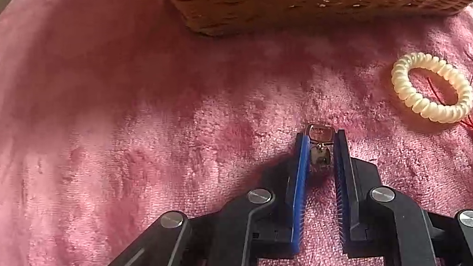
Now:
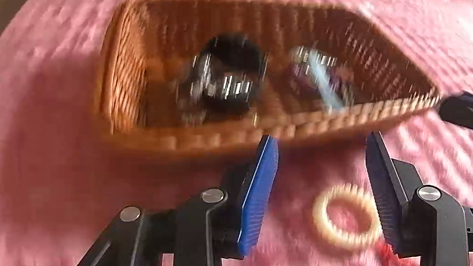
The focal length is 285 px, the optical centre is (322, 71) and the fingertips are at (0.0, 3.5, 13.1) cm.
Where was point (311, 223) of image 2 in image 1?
[391, 91]
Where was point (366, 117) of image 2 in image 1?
out of view
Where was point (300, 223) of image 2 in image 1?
[378, 91]
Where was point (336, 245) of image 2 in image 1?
[422, 115]
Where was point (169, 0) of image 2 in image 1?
out of view
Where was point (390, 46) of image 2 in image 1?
out of view
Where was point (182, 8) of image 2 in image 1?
out of view
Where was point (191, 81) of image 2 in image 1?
out of view
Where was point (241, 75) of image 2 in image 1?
out of view
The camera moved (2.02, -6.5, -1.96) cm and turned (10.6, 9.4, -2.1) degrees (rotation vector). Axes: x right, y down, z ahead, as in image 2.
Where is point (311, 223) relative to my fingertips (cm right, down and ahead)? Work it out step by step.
Same point in image 1: (391, 91)
Lens distortion: too large to triangulate
Depth ≈ 18.0 cm
Right of the camera ≈ -0.8 cm
Down from the camera ≈ 10.8 cm
From the fingertips = (right, down, depth) - fingertips = (-0.8, 10.8, 18.0) - (0.0, 3.5, 13.1) = (-0.8, 7.3, 4.9) cm
Would the fingertips close on that exact spot? no
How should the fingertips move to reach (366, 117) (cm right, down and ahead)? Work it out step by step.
Same point in image 1: out of view, so can't triangulate
Depth ≈ 19.9 cm
Right of the camera = (x - centre x) × depth / focal length = (366 - 322) × 19.9 / 285 = 3.1 cm
Down from the camera = (y - centre y) × depth / focal length = (117 - 71) × 19.9 / 285 = 3.2 cm
From the fingertips = (right, down, depth) - fingertips = (3.1, 3.2, 19.9) - (0.0, 3.5, 13.1) = (3.1, -0.3, 6.8) cm
Would the fingertips close on that exact spot? no
